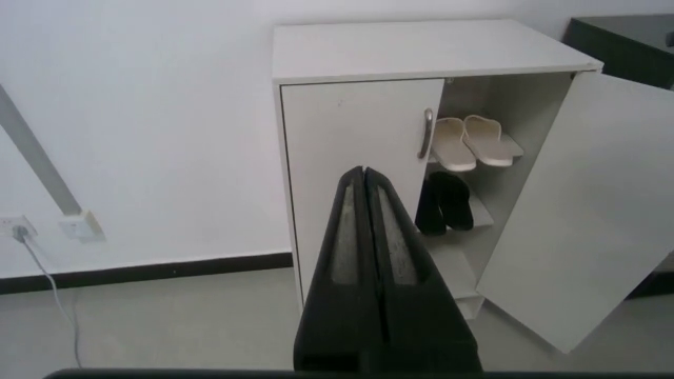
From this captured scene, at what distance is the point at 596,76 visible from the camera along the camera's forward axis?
566mm

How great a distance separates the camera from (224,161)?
917 millimetres

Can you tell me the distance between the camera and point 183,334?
1.05 m

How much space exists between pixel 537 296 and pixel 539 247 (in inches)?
5.79

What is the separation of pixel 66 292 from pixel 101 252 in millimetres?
228

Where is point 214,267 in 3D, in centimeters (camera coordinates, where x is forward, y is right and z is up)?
(116.3, -41.1, -25.0)

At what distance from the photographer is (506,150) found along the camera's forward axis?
739mm

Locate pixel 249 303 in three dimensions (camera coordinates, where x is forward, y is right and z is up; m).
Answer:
(1.118, -0.282, -0.357)

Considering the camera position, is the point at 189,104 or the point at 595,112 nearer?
the point at 595,112

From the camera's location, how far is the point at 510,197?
82.1 cm

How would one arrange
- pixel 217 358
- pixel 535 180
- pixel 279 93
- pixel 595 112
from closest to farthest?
pixel 279 93
pixel 595 112
pixel 535 180
pixel 217 358

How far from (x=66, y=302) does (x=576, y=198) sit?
1460 millimetres

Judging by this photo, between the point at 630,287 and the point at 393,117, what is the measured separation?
0.58 metres

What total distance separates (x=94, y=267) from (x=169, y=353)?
0.38 metres

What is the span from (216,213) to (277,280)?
0.32 metres

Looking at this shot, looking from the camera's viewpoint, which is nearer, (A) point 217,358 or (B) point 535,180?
(B) point 535,180

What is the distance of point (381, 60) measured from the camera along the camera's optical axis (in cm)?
54.4

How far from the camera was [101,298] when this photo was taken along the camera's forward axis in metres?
1.12

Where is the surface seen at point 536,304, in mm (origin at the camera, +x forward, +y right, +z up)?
(863, 504, -280)

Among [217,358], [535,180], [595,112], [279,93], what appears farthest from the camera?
[217,358]

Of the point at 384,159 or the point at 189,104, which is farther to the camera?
the point at 189,104

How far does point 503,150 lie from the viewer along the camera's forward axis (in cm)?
73.9

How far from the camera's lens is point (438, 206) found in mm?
932
